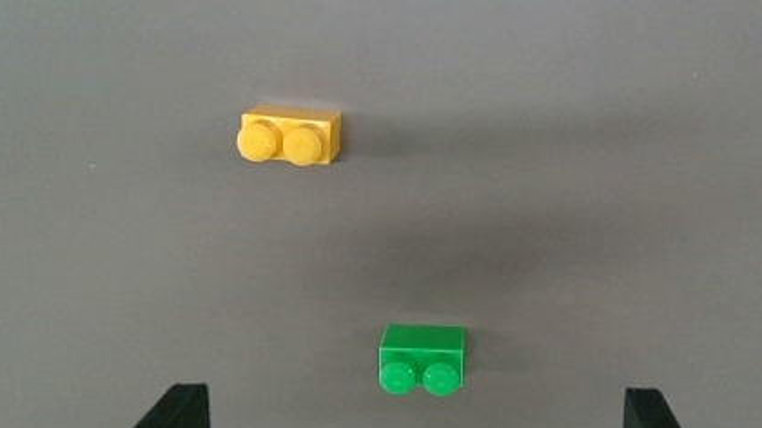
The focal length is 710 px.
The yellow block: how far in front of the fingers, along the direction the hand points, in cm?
Approx. 31.7 cm.
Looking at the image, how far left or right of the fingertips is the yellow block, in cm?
My estimate is 10.4 cm left.
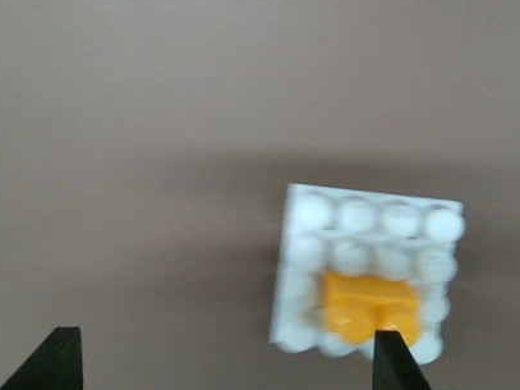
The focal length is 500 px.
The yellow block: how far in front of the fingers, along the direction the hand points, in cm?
Approx. 17.5 cm.
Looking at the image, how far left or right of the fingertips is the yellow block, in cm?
My estimate is 8.0 cm right.
